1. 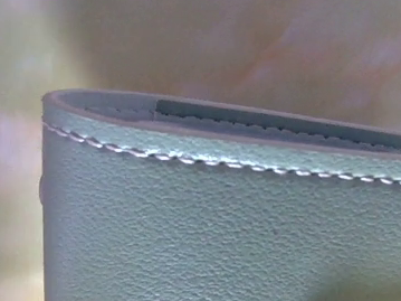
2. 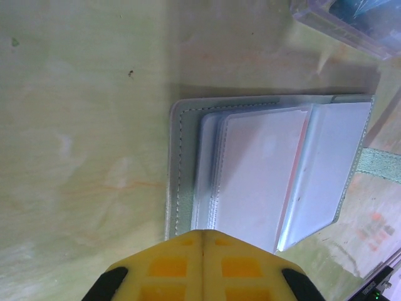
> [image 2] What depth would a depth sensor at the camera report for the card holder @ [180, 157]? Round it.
Somewhere near 0.09 metres.
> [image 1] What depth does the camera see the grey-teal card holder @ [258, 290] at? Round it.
I'd estimate 0.06 metres.
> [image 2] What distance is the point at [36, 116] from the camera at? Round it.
0.06 metres from the camera.
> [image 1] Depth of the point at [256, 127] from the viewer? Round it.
I'd say 0.07 metres.
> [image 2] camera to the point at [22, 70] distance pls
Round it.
Around 0.06 metres.
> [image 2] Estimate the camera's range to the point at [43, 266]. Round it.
The camera is 0.08 metres from the point at [43, 266].
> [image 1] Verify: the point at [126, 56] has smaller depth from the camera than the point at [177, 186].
no
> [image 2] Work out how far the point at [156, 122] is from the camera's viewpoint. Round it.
The camera is 0.09 metres from the point at [156, 122].
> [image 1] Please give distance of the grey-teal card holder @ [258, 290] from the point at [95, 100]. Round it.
Around 0.04 metres.
